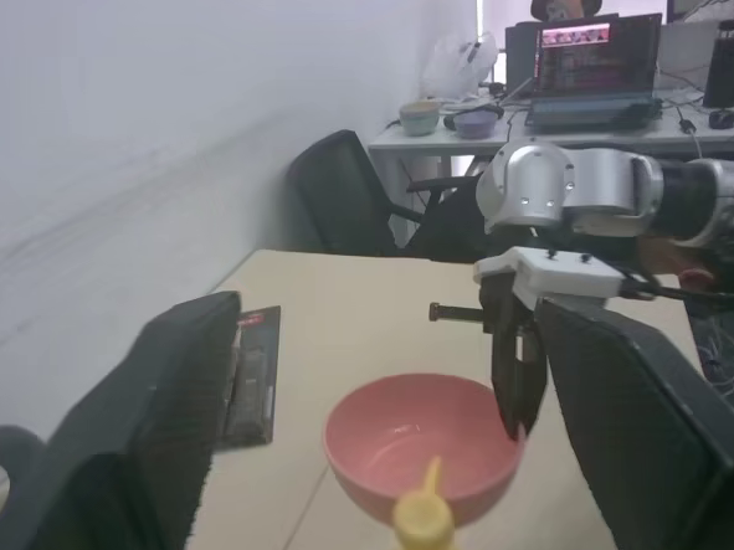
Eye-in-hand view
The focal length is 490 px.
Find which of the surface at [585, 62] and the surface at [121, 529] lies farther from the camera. The surface at [585, 62]
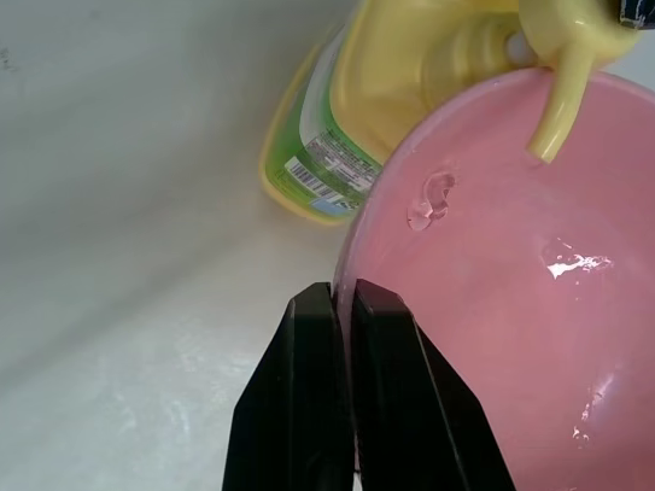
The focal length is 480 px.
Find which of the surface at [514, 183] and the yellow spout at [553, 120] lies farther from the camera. The surface at [514, 183]
